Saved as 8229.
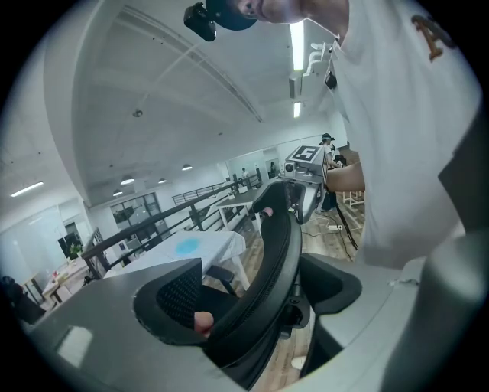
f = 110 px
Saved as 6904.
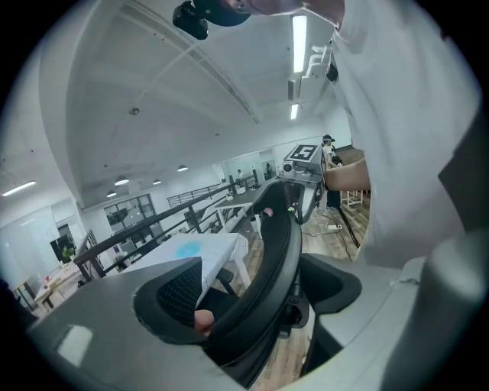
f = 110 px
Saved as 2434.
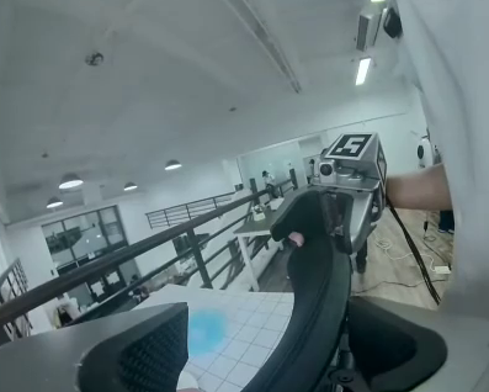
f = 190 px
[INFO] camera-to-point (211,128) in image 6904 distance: 14.5 ft.
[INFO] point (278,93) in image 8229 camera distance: 9.1 ft.
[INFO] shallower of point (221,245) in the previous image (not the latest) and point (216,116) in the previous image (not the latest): Point (221,245) in the previous image (not the latest).
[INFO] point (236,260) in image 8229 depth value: 3.3 ft.
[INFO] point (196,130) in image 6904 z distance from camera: 13.7 ft.
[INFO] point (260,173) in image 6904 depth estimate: 19.0 ft.
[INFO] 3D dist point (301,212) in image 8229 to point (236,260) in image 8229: 3.3 ft.
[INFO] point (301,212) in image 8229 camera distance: 0.6 ft.
